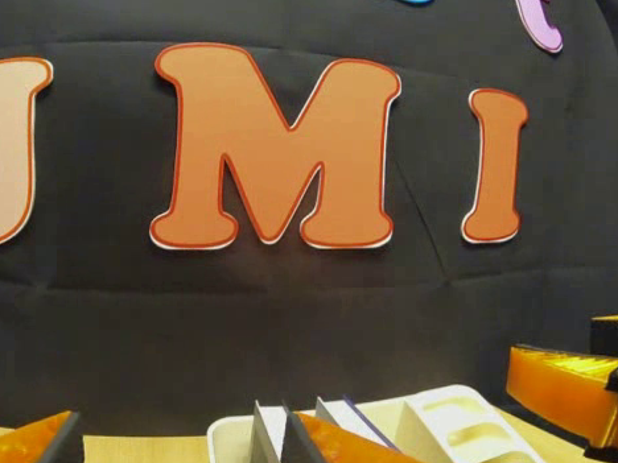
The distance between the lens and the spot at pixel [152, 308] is 59.9 centimeters.
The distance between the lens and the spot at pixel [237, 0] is 56.0 centimeters.
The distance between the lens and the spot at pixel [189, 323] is 62.2 centimeters.
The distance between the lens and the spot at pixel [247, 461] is 46.8 centimeters.
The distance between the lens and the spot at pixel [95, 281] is 56.4 centimeters.
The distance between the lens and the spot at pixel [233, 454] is 46.1 centimeters.
